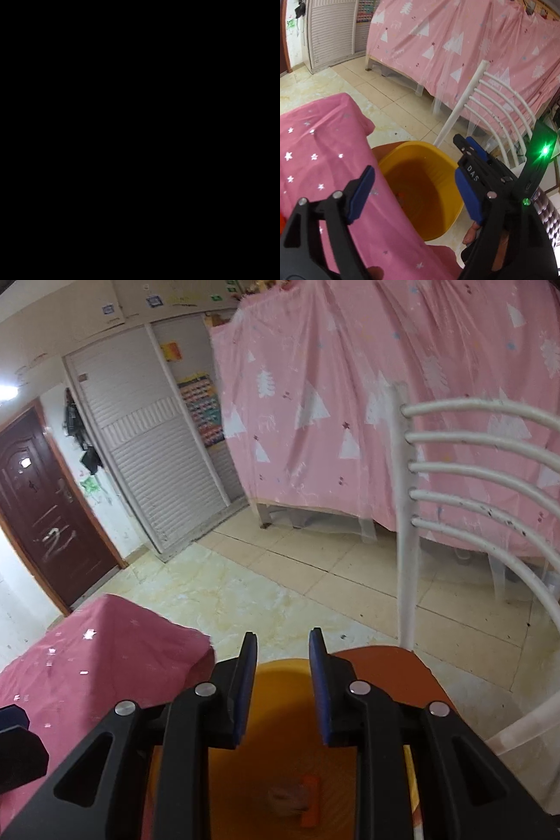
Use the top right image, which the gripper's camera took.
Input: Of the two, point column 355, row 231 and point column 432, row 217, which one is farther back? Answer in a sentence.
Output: The more distant is point column 432, row 217.
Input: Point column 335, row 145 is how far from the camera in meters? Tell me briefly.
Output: Approximately 0.163 m.
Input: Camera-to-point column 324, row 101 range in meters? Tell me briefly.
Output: Depth: 0.196 m.
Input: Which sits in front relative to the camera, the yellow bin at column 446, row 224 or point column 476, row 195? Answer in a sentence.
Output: That's point column 476, row 195.
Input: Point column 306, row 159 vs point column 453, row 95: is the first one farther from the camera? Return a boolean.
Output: False
